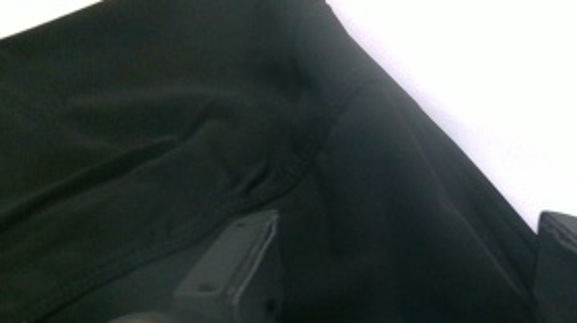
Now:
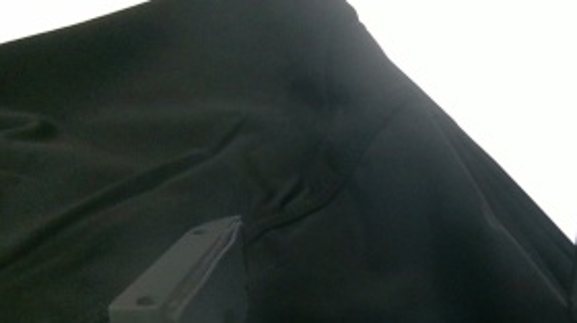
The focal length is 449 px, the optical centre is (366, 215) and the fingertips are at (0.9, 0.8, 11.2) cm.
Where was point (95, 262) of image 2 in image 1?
[61, 249]
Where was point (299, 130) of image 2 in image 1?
[266, 114]
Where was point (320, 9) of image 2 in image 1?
out of view
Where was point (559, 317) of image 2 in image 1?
[512, 303]
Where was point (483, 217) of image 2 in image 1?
[439, 201]
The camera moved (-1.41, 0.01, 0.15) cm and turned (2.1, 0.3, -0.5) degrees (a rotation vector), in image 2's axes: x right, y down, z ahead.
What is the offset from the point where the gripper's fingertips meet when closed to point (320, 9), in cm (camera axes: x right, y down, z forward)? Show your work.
Same point in image 1: out of view, so can't triangulate
Depth ≈ 20.0 cm
Right of the camera = (x - centre x) × depth / focal length = (320 - 366) × 20.0 / 449 = -2.0 cm
Down from the camera = (y - centre y) × depth / focal length = (9 - 215) × 20.0 / 449 = -9.2 cm
From the fingertips = (right, down, depth) - fingertips = (-2.0, -9.2, 20.0) - (0.9, 0.8, 11.2) = (-2.9, -10.0, 8.8) cm
Between the fingers? no
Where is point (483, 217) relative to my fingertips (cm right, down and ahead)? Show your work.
Same point in image 1: (439, 201)
Lens distortion: small
Without the rotation = (439, 201) rotated by (-2.1, -0.3, 0.5) degrees = (437, 218)
Parallax in x = 437 - 483 = -46 px
Pixels from centre = 437 - 366 = 71 px
Depth = (focal length × move right - pixels from centre × move ahead) / parallax = (449 × (-1.41) - 71 × 0.15) / (-46) = (-633.09 - 10.65) / (-46) = -643.74 / (-46) = 14.0 cm
Right of the camera = (x - centre x) × depth / focal length = (483 - 366) × 14.0 / 449 = 3.6 cm
Down from the camera = (y - centre y) × depth / focal length = (217 - 215) × 14.0 / 449 = 0.1 cm
From the fingertips = (right, down, depth) - fingertips = (3.6, 0.1, 14.0) - (0.9, 0.8, 11.2) = (2.7, -0.7, 2.8) cm
Between the fingers? no
